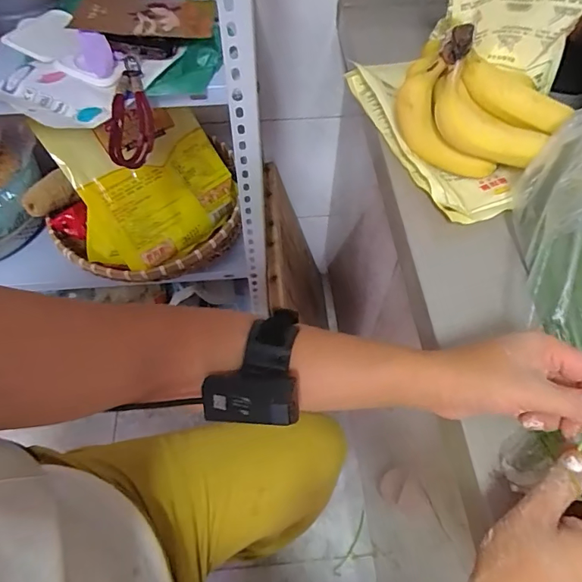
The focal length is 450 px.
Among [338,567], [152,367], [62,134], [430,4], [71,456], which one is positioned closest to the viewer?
[152,367]

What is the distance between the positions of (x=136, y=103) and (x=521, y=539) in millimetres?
526

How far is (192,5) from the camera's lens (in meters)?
0.57

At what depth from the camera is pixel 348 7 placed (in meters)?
0.74

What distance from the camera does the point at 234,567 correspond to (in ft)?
3.23

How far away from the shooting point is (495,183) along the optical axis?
50.3cm

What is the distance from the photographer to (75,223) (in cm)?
78.4

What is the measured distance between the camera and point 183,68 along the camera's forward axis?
1.741 ft

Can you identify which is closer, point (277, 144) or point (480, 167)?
point (480, 167)

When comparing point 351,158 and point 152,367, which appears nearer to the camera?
point 152,367

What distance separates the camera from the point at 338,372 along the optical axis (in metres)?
0.35

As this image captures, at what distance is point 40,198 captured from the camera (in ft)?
2.44

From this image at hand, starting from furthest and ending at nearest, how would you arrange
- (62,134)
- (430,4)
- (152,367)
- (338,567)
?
1. (338,567)
2. (430,4)
3. (62,134)
4. (152,367)

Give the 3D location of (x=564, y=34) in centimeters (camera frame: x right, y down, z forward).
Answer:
(30.1, -28.1, 49.3)

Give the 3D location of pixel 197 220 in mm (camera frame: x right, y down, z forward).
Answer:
(-159, -119, 762)

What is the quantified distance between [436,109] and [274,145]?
0.57 m

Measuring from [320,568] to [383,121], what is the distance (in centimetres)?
91.7

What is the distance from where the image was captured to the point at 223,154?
83.8cm

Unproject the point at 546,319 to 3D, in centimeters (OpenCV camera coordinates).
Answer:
(21.9, 2.4, 38.5)

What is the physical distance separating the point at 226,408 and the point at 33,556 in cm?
16.2

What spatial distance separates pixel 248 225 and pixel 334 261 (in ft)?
1.89

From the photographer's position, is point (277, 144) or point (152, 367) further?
point (277, 144)

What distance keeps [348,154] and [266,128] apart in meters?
0.19
